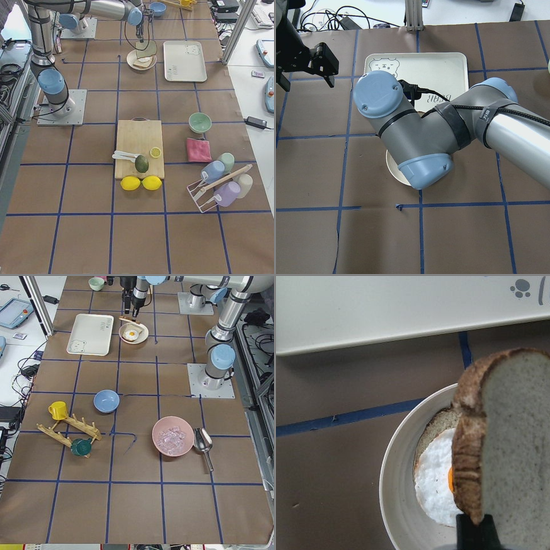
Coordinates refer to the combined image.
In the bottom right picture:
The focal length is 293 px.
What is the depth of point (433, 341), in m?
0.29
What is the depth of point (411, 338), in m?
0.29
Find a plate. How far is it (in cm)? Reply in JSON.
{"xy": [391, 489], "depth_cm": 26.4}
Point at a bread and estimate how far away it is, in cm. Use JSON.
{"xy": [521, 470], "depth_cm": 15.8}
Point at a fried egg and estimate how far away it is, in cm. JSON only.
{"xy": [435, 483], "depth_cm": 26.1}
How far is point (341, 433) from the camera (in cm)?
28.5
